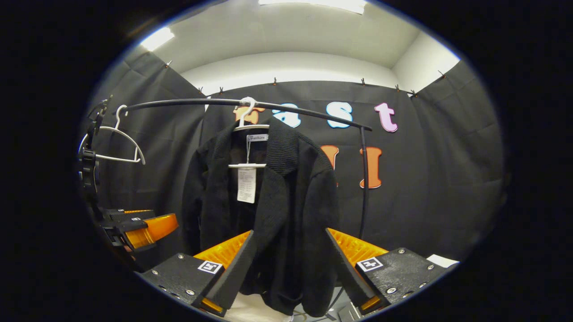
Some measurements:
[INFO] closer to viewer the point at <194, 126> vs the point at <319, 188>: point at <319, 188>
[INFO] 3D distance between the point at <222, 125> and the point at <194, 126> (inches): 10
[INFO] the point at <179, 169>–the point at <248, 117> distance (inches): 28
[INFO] lens-to-point at <278, 167> distance (inches): 9
[INFO] the point at <179, 169> farther than the point at <264, 196> by (inches): 25
